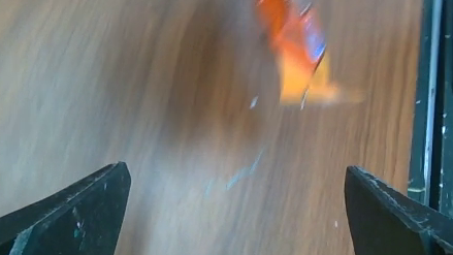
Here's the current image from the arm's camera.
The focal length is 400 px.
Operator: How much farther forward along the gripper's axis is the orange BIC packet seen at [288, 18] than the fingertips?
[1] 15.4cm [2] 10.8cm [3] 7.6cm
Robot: 2
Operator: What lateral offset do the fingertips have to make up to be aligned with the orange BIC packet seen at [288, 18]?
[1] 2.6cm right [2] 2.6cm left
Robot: 1
